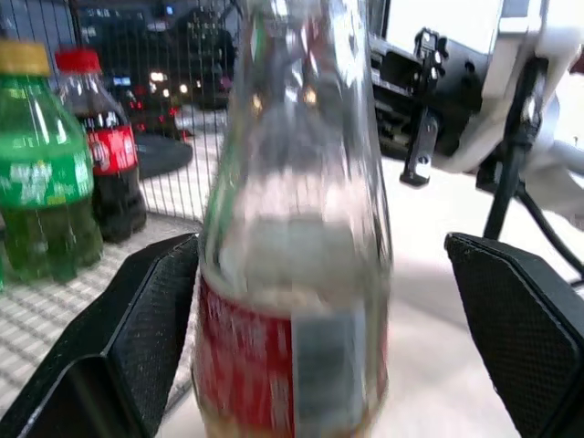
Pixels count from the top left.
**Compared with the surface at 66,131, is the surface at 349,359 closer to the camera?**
Yes

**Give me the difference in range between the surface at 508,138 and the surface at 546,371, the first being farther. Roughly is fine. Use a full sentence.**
The depth of the surface at 508,138 exceeds that of the surface at 546,371 by 0.08 meters.

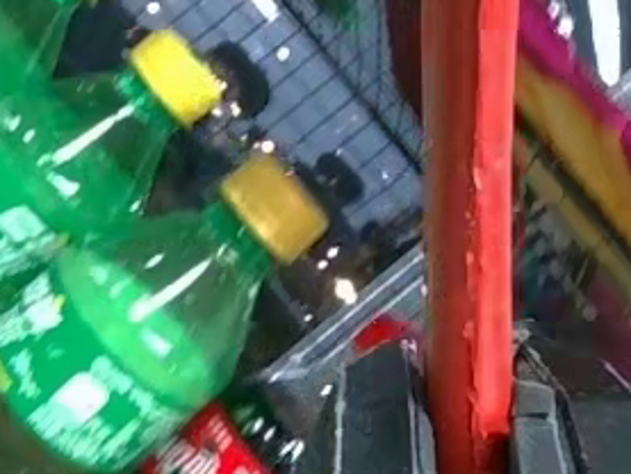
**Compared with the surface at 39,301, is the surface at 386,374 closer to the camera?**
Yes

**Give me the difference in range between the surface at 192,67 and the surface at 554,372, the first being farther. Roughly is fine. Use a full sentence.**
The depth of the surface at 192,67 exceeds that of the surface at 554,372 by 0.20 meters.

